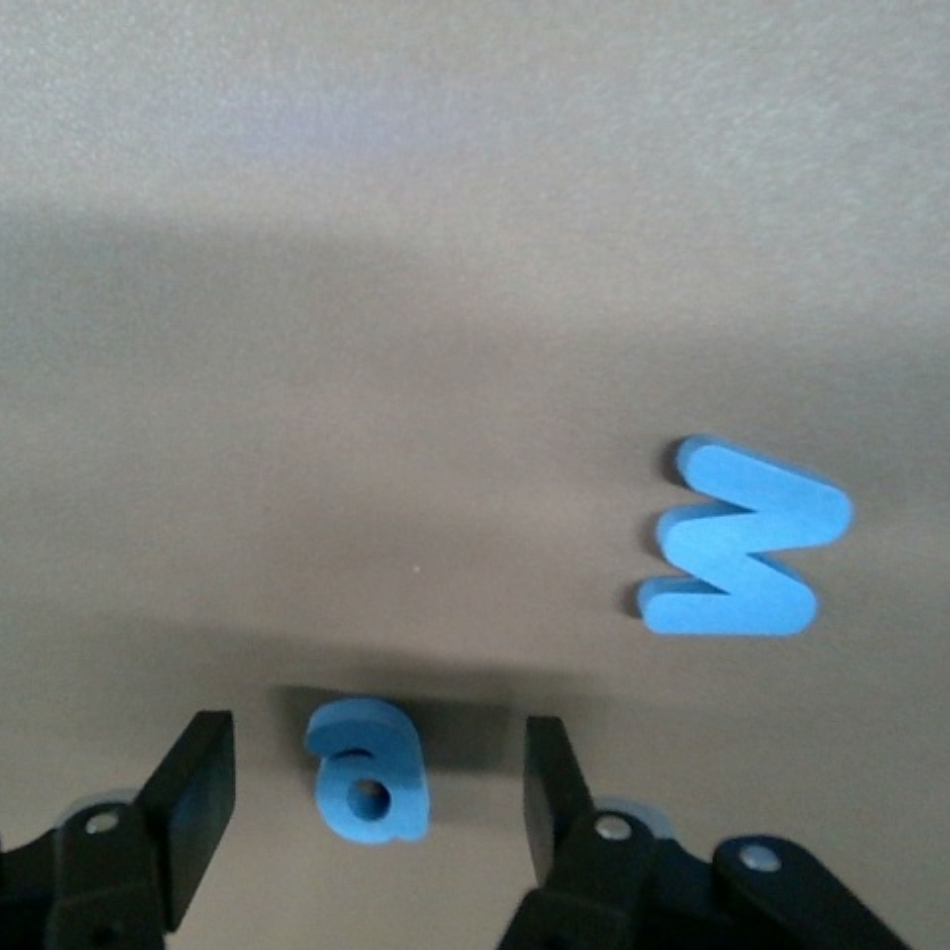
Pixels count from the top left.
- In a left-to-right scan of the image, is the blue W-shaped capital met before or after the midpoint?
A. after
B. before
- A.
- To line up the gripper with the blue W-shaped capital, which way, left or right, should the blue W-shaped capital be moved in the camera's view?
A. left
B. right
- A.
